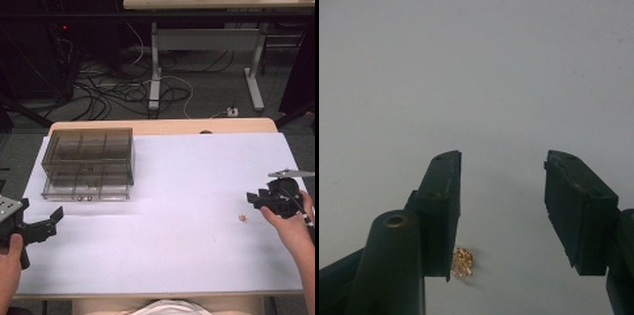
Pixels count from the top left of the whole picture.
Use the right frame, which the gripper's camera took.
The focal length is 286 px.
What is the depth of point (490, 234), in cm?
16.9
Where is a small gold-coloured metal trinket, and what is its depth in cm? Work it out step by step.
Pixel: (463, 261)
Edges: (460, 279), (465, 248)
Apparent size = √((465 - 460)² + (279 - 248)²) = 31 px
True size ≈ 1.7 cm
Distance = focal length · true size / apparent size = 286 · 1.7 / 31 = 15.7 cm
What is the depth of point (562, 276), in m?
0.154
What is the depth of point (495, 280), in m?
0.157
